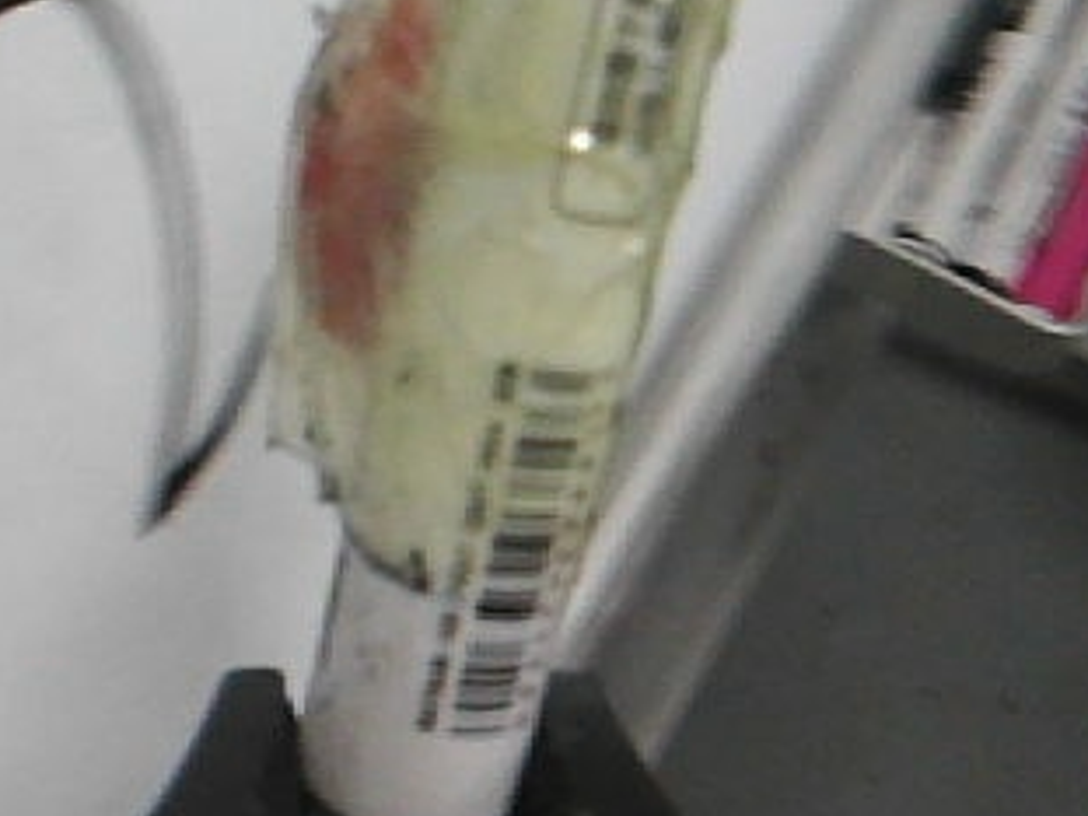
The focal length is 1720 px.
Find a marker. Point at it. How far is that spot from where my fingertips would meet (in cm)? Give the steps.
Where the fingertips would meet: at (406, 799), depth ~ 11.6 cm
Marker: at (516, 64), depth ~ 8.3 cm
Ahead = object depth - fingertip depth = 8.3 - 11.6 = -3.3 cm
Right of the fingertips ~ 0.5 cm
Down from the fingertips ~ -4.5 cm
Distance = sqrt(ahead**2 + right**2 + down**2) = sqrt((-3.3)**2 + 0.5**2 + (-4.5)**2) = 5.6 cm
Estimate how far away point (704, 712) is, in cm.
108.8
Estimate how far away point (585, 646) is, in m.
0.26
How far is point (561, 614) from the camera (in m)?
0.10
